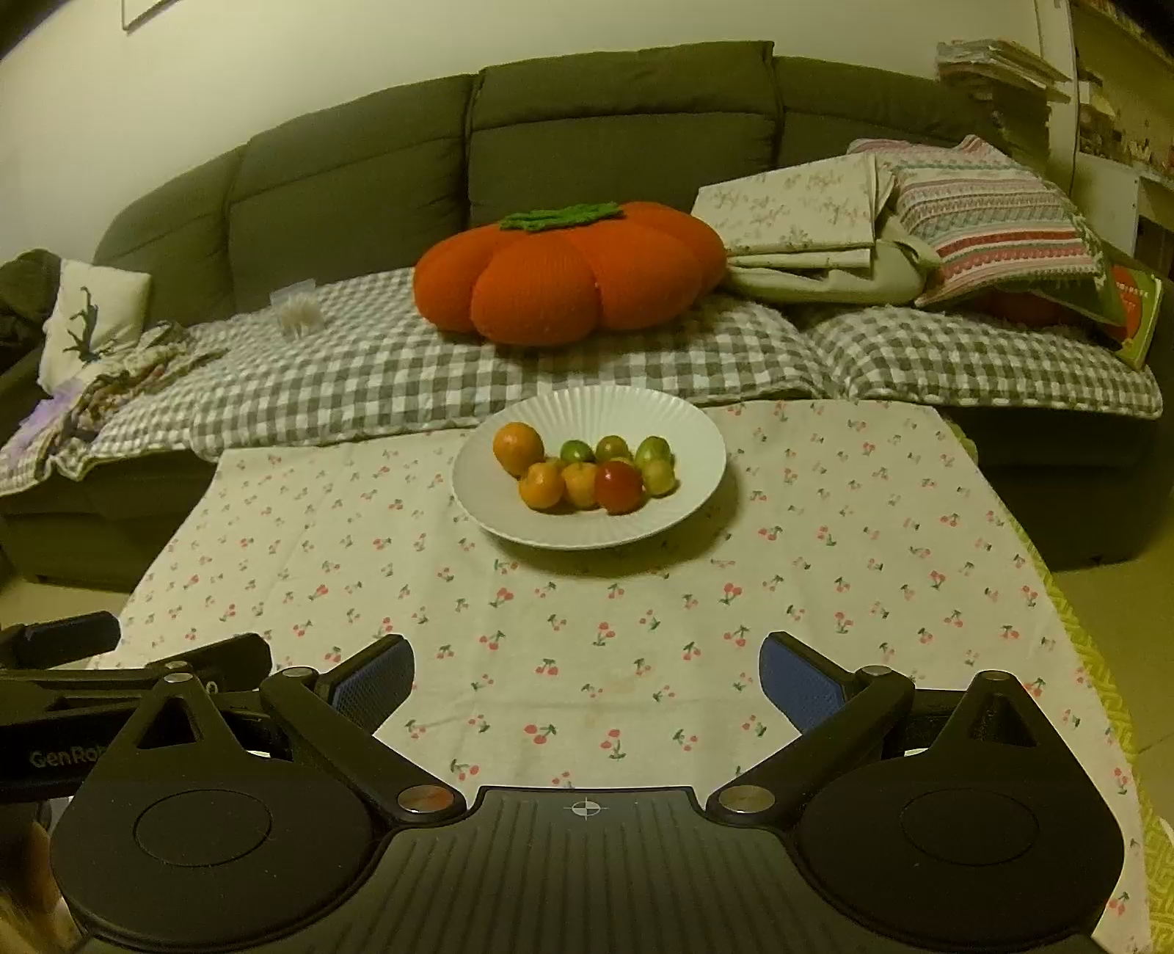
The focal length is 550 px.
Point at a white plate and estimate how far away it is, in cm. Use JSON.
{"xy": [593, 412], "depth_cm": 49.5}
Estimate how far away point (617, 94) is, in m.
0.802
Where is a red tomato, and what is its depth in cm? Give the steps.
Pixel: (617, 481)
Edge pixels: (618, 460), (618, 514)
Span in the image = 514 - 460 = 54 px
Real span ~ 3.9 cm
Distance from the camera = focal length * real span / span in the image = 550 * 3.9 / 54 = 39.7 cm
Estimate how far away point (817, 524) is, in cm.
39.0
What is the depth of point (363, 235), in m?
0.927
